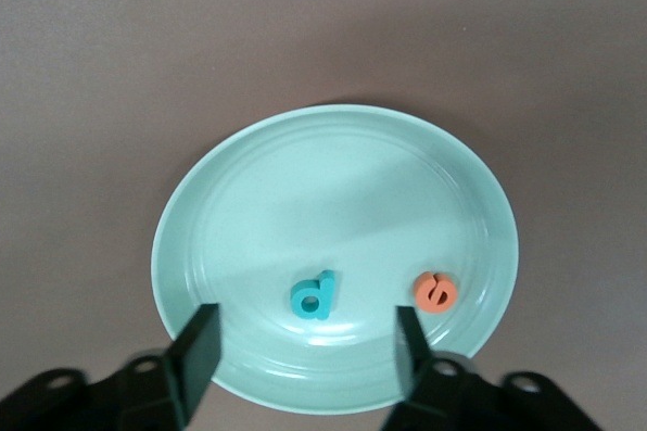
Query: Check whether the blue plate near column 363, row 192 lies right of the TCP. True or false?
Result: True.
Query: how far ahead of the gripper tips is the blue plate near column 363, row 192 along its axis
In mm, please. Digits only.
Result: 76
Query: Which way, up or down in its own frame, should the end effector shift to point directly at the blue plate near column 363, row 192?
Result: up
